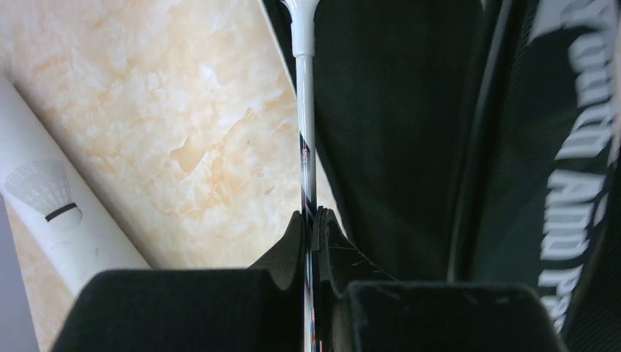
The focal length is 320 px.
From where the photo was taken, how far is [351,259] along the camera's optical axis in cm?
8.9

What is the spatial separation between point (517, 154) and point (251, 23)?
218mm

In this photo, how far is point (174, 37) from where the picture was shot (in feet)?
0.93

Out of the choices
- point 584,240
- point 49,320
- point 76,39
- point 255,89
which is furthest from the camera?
point 49,320

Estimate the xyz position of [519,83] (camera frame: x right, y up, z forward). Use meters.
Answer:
(0.123, 0.056, 0.189)

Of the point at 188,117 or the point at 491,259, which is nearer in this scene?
the point at 491,259

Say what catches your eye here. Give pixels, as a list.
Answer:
- racket (304, 110)

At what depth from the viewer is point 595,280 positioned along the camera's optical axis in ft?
0.61

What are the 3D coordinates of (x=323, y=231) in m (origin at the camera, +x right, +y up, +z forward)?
(0.003, -0.019, 0.111)

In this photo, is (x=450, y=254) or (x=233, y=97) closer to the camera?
(x=450, y=254)

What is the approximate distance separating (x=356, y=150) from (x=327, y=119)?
3.1 centimetres

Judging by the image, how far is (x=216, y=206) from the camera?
29.0 cm

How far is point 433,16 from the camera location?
208mm

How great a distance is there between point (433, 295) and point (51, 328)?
550mm

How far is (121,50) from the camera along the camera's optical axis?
31.0cm

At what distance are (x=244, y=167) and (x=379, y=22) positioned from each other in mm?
155

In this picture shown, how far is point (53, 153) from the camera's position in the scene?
1.069 ft

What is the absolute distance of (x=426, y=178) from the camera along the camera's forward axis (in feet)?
0.74
